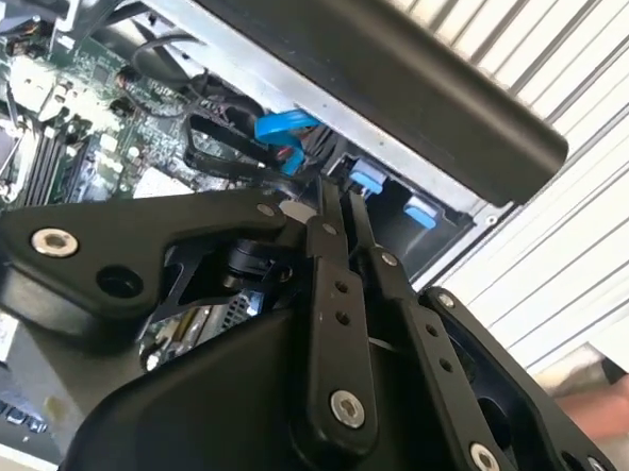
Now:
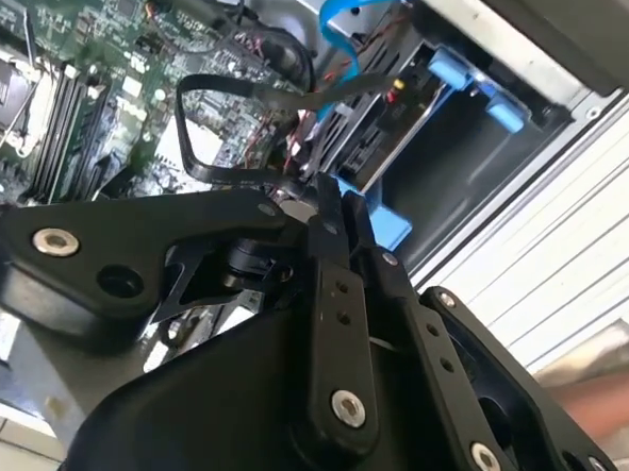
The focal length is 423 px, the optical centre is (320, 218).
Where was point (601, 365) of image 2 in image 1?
[573, 382]
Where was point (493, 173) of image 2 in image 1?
[419, 255]
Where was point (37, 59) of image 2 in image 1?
[19, 117]
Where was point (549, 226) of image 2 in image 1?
[504, 268]
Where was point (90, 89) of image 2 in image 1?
[69, 148]
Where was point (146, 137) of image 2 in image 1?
[123, 187]
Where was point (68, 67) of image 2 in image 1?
[48, 128]
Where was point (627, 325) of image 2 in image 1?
[594, 348]
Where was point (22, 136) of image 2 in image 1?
[8, 184]
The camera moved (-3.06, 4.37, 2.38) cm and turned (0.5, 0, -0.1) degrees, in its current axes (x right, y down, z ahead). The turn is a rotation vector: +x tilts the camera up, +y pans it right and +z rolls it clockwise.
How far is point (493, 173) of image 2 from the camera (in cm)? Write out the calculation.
In image 1: (419, 255)
Lens distortion: small
Without the rotation = (419, 255) rotated by (-0.5, 0, 0.1) degrees = (419, 259)
Parallax in y = 259 - 173 = 86 px
Pixels from centre = 259 - 218 = 41 px
Depth = (focal length × move down - pixels from centre × move ahead) / parallax = (423 × 4.37 - 41 × 2.38) / 86 = (1848.51 - 97.58) / 86 = 1750.93 / 86 = 20.4 cm
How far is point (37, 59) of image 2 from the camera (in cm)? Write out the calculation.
In image 1: (19, 117)
Lens distortion: small
Without the rotation = (19, 117) rotated by (-0.5, 0, 0.1) degrees = (20, 120)
Parallax in y = 120 - 59 = 61 px
Pixels from centre = 120 - 218 = -98 px
Depth = (focal length × move down - pixels from centre × move ahead) / parallax = (423 × 4.37 - (-98) × 2.38) / 61 = (1848.51 - (-233.24)) / 61 = 2081.75 / 61 = 34.1 cm
